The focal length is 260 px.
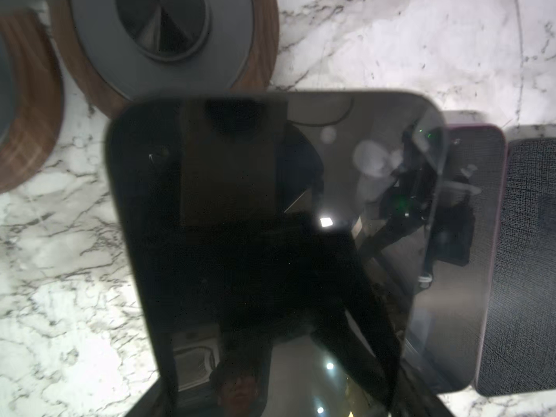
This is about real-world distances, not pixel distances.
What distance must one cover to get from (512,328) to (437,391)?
0.185ft

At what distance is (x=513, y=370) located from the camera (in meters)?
0.15

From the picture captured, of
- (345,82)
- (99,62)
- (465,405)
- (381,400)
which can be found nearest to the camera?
(381,400)

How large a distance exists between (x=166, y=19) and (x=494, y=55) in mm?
157

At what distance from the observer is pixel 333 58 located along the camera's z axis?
0.426 feet

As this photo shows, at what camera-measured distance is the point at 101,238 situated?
13.1 centimetres

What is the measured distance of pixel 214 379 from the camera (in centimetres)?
7.8

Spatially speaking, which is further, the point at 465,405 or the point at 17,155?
the point at 465,405

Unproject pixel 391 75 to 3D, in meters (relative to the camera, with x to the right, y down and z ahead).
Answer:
(0.057, -0.062, 0.133)

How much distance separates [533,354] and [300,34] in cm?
21.8

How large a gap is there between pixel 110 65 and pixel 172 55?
0.03 meters

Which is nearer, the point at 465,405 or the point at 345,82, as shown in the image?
the point at 345,82

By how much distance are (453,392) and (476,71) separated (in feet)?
0.56

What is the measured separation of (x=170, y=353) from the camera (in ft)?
0.24

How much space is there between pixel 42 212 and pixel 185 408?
0.364ft

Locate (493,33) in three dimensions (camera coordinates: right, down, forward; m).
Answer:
(0.109, -0.083, 0.135)

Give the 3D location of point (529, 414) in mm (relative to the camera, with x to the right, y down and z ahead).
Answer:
(174, 133, 169)

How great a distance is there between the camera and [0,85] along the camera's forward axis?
0.363 ft

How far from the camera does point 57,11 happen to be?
0.11m

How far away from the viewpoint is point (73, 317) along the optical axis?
0.14 metres

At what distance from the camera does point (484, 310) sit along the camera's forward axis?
0.475 ft

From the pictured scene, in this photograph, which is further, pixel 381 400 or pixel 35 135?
pixel 35 135

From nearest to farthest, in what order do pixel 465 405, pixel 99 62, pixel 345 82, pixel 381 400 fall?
1. pixel 381 400
2. pixel 99 62
3. pixel 345 82
4. pixel 465 405
